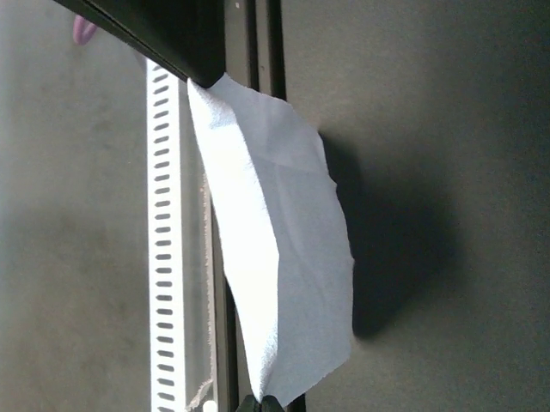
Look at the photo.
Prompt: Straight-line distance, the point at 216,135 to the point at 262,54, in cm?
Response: 16.1 centimetres

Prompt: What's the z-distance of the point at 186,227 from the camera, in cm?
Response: 28.8 centimetres

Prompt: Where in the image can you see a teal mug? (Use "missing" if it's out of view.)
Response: missing

